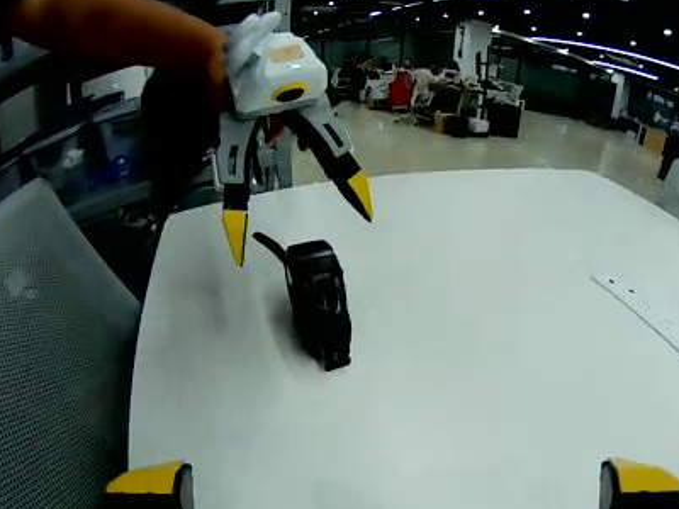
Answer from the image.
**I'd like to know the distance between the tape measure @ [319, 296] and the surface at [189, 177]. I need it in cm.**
94.8 centimeters

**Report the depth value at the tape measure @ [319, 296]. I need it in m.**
0.296 meters

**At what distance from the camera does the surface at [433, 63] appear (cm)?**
569.2 centimeters

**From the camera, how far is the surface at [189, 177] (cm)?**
106.8 centimeters

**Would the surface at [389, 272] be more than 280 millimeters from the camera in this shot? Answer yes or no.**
Yes

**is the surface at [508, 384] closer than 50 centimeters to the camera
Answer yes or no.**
Yes

